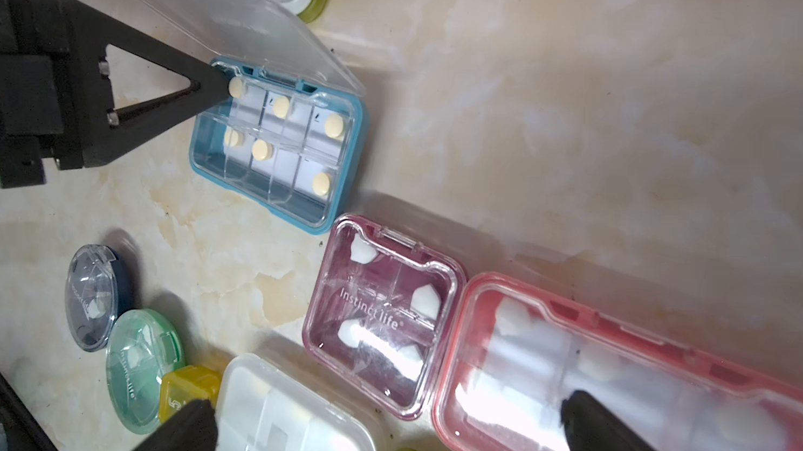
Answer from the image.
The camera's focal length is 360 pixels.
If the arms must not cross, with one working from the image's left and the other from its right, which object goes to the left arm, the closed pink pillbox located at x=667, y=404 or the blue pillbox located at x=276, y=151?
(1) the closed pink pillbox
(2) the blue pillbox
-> 2
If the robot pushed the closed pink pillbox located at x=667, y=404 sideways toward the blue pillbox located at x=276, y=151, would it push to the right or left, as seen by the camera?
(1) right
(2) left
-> 2
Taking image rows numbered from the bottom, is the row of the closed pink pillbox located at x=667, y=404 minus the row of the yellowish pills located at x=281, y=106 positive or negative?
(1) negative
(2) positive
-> 1
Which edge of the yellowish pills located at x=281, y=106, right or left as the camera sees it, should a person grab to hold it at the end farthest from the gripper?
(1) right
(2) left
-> 2
